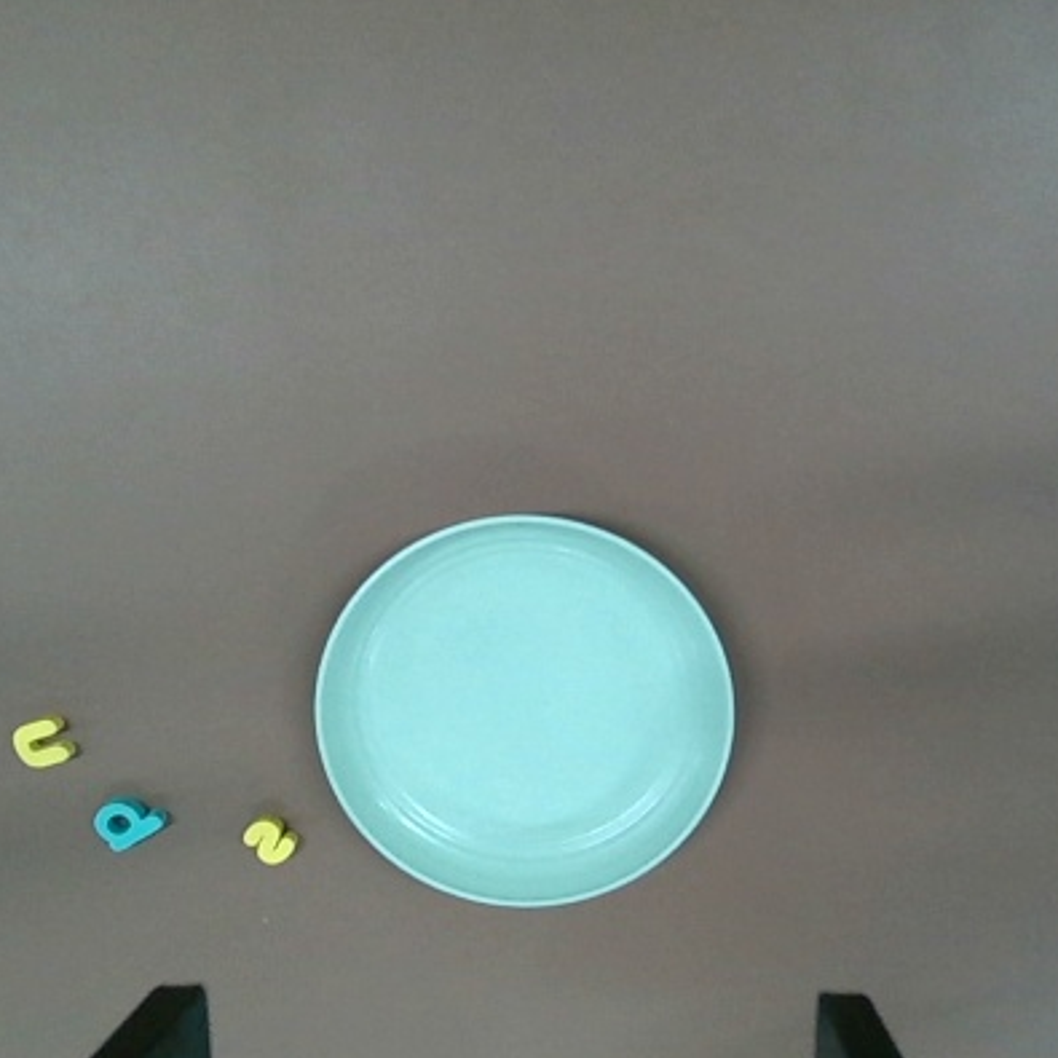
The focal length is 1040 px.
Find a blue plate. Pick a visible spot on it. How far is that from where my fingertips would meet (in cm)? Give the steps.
Where the fingertips would meet: at (522, 1016), depth ≈ 16.4 cm
Blue plate: at (526, 687), depth ≈ 51.0 cm
Ahead = object depth - fingertip depth = 51.0 - 16.4 = 34.6 cm
Right of the fingertips ≈ -2.1 cm
Down from the fingertips ≈ -3.6 cm
Straight-line distance = √(ahead² + right² + down²) = √(34.6² + (-2.1)² + (-3.6)²) = 34.9 cm
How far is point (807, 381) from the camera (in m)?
0.471
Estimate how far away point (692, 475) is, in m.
0.483
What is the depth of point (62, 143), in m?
0.437
